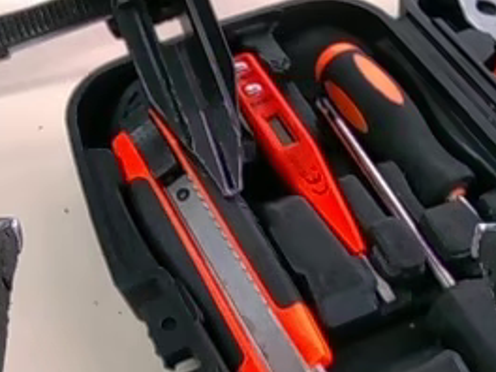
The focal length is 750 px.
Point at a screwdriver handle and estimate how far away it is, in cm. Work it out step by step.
Location: (372, 104)
Edge pixels: (366, 143), (412, 105)
Size in pixels = √((412 - 366)² + (143 - 105)²) = 60 px
Actual size ≈ 2.2 cm
Depth = focal length · actual size / size in pixels = 750 · 2.2 / 60 = 27.5 cm
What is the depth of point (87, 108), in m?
0.288
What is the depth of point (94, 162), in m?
0.271
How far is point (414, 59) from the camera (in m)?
0.294
